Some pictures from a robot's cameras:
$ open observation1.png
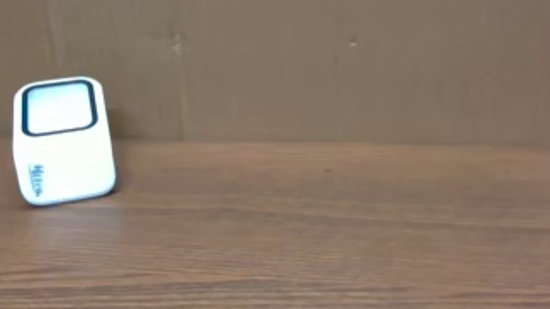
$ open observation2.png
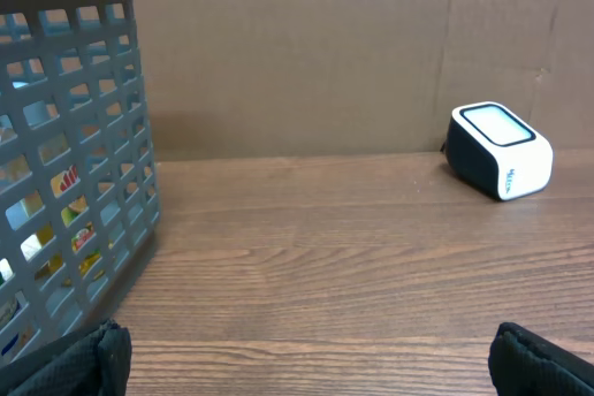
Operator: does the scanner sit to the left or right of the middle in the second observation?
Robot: right
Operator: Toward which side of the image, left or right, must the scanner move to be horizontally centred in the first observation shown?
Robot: right
